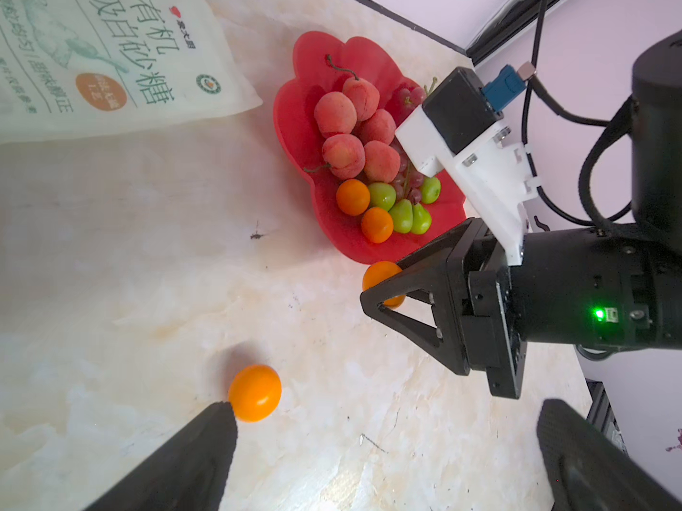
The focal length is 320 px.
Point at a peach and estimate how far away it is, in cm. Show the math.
Position in the image: (336, 115)
Opposite edges: (315, 117), (355, 110)
Apparent size = sqrt((355 - 315)**2 + (117 - 110)**2) = 41 px
True size ~ 3.9 cm
Distance from the camera = focal length * true size / apparent size = 320 * 3.9 / 41 = 30.4 cm
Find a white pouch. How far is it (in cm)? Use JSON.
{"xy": [61, 51], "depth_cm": 19.7}
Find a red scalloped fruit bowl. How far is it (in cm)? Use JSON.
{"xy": [358, 55], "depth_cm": 33.9}
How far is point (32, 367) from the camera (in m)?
0.16
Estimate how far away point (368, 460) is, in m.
0.27
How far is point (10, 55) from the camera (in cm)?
17.6
